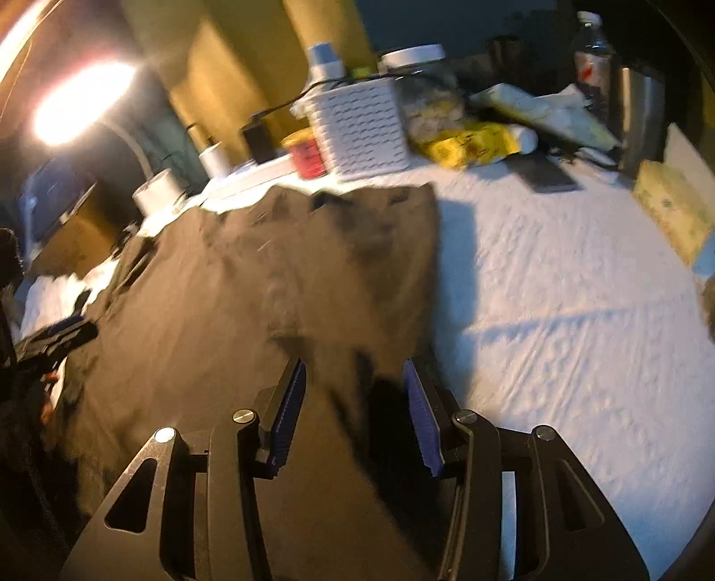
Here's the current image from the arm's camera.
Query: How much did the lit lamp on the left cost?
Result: Can't tell from the photo
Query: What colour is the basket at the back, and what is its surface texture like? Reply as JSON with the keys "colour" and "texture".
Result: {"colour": "white", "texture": "woven-looking"}
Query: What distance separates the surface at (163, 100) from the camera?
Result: approximately 29.6 cm
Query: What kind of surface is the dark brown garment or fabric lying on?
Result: A surface with a white cover
